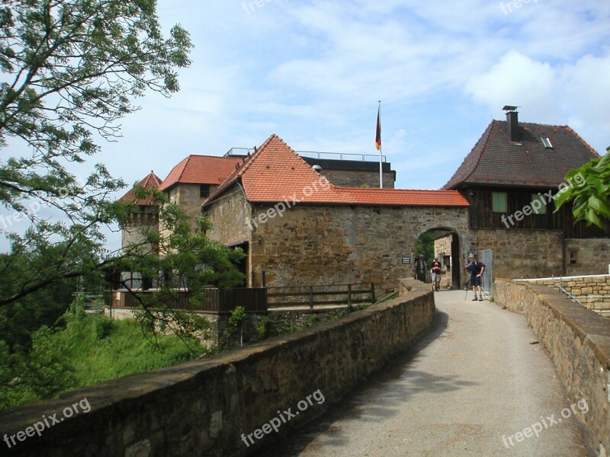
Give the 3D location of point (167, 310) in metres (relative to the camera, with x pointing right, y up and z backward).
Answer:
(-2.57, -1.53, -10.81)

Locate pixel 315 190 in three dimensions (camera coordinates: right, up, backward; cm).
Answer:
(46, 174, -2611)

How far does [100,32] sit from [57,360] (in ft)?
20.1

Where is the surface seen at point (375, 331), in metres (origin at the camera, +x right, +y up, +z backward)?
(1.11, -1.62, -9.09)

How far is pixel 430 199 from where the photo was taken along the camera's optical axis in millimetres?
27094

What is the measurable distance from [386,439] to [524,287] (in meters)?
10.3

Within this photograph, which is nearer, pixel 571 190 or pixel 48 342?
pixel 571 190

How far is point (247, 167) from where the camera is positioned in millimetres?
26312

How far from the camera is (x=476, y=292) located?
20.8 m

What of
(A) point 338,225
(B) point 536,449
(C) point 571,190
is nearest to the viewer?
(C) point 571,190

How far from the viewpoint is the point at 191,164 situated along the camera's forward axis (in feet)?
137

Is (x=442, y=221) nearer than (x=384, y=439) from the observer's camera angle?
No

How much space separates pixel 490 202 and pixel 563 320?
21412 mm

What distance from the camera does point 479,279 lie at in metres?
22.4

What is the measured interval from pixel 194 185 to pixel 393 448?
36.6 meters

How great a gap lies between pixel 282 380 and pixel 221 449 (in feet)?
4.47

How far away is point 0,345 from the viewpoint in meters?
10.2

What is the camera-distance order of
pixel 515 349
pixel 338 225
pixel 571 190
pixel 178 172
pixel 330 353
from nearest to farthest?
1. pixel 571 190
2. pixel 330 353
3. pixel 515 349
4. pixel 338 225
5. pixel 178 172

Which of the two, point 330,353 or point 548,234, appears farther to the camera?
point 548,234

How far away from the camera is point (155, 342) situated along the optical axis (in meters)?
11.3

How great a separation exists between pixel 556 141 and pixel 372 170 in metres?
20.9

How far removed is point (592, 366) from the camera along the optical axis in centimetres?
527

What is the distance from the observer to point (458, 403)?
688cm
